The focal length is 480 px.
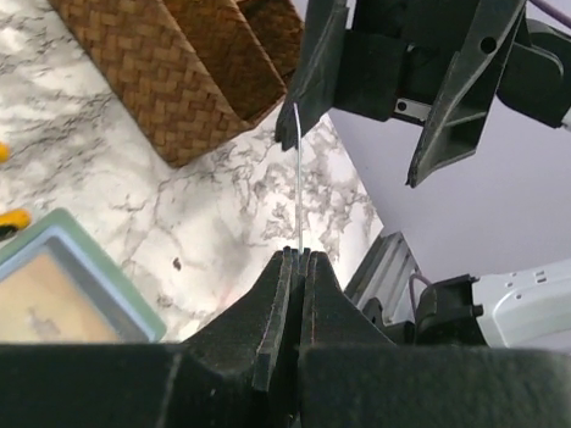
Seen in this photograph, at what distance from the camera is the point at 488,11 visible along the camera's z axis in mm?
224

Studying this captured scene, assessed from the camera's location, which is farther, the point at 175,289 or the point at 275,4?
the point at 275,4

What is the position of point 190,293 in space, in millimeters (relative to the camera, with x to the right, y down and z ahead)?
(-70, 59, 364)

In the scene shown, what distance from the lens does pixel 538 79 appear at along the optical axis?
0.304 m

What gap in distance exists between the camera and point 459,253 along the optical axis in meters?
0.772

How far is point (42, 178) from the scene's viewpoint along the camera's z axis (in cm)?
29.7

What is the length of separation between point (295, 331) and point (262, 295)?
1.7 centimetres

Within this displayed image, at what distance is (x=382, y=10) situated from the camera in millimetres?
273

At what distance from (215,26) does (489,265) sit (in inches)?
22.64

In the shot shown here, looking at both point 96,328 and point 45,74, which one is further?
point 45,74

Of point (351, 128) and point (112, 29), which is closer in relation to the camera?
point (112, 29)

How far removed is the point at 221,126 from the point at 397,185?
18.69 inches

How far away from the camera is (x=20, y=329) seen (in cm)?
25.5

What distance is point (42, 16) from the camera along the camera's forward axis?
342 mm

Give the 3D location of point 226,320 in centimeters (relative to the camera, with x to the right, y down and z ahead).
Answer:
(-1.1, 2.0, 9.2)

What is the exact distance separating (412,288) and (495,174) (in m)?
0.220

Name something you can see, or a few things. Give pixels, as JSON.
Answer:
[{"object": "card", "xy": [299, 184]}]

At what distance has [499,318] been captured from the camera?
0.430m
